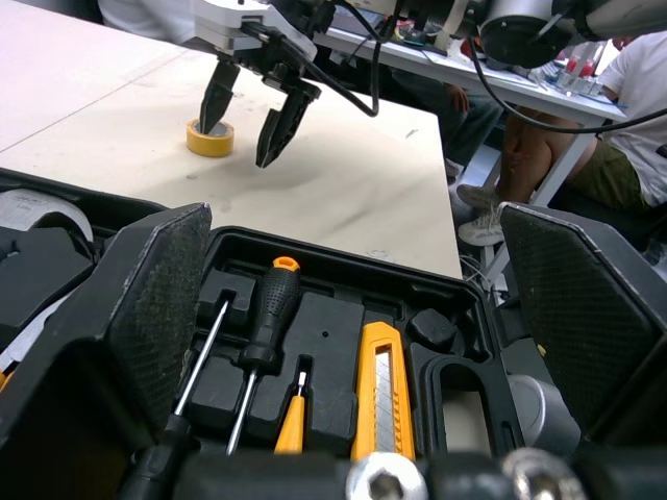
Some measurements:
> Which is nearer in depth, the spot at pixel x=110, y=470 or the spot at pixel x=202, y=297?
the spot at pixel x=110, y=470
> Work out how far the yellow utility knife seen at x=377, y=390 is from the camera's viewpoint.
Estimated at 0.213 m.
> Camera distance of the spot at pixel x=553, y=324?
Maybe 0.076 m.
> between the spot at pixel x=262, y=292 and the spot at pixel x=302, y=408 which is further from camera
The spot at pixel x=262, y=292.
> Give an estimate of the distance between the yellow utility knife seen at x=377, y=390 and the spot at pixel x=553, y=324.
My estimate is 0.150 m.
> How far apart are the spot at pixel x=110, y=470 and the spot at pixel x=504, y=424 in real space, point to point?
Around 0.198 m, point to point.
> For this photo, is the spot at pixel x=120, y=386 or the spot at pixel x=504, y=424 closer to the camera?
The spot at pixel x=120, y=386 is closer.
